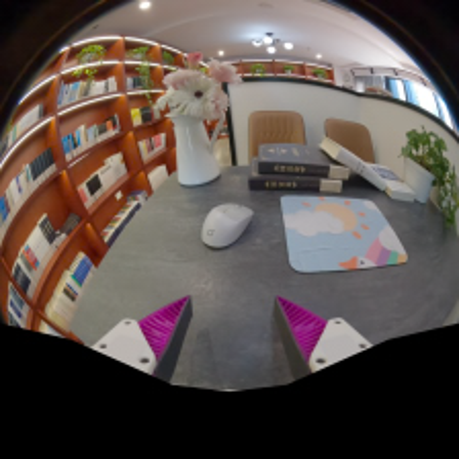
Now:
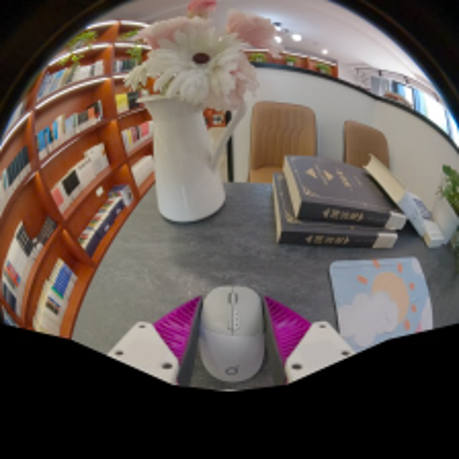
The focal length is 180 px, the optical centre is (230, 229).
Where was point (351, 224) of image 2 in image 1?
[298, 175]
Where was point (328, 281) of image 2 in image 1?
[279, 204]
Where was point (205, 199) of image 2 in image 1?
[207, 170]
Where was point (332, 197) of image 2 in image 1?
[280, 159]
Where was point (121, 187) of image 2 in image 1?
[139, 192]
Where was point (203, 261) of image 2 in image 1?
[204, 199]
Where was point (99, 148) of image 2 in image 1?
[118, 157]
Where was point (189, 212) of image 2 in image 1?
[197, 178]
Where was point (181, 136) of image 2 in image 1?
[191, 134]
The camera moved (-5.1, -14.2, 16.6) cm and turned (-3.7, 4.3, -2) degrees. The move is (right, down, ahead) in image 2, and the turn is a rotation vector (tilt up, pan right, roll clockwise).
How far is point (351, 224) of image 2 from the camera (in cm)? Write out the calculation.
Match in image 1: (298, 175)
Lens distortion: too large to triangulate
Depth by eye ≈ 23.0 cm
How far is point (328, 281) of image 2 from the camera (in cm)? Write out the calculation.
Match in image 1: (279, 204)
Lens distortion: too large to triangulate
Depth by eye ≈ 20.2 cm
